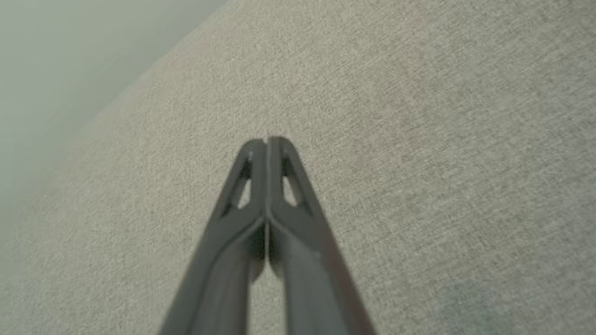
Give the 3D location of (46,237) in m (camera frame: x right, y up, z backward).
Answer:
(-0.223, -0.063, -0.374)

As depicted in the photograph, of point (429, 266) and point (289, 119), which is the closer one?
point (429, 266)

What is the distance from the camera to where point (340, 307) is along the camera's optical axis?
0.065 metres

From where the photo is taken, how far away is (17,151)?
0.906 metres

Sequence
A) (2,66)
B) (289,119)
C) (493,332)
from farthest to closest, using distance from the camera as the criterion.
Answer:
(2,66) > (289,119) > (493,332)

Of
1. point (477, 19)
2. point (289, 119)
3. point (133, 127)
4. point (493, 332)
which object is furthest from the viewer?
point (133, 127)

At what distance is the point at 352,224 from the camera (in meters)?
0.190

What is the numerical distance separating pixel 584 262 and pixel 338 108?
0.119 metres

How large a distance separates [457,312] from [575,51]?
10.4 cm

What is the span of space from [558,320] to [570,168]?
0.048 meters

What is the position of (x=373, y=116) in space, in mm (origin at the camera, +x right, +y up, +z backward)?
(35, 24, -208)

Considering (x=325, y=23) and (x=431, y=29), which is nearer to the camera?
(x=431, y=29)

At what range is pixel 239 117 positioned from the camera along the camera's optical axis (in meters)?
0.271

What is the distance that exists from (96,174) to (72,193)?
38 millimetres

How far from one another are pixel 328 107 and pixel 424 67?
0.050 meters

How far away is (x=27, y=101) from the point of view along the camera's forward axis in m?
0.811

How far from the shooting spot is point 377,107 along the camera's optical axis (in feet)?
0.684

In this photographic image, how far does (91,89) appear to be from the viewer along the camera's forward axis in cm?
81.7

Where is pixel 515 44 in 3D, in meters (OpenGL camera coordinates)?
(0.088, 0.050, -0.182)

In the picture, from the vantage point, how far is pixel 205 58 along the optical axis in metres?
0.354

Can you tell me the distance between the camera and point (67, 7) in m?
0.686

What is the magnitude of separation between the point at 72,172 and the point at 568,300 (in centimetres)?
41.3

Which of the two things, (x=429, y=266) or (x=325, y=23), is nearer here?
(x=429, y=266)
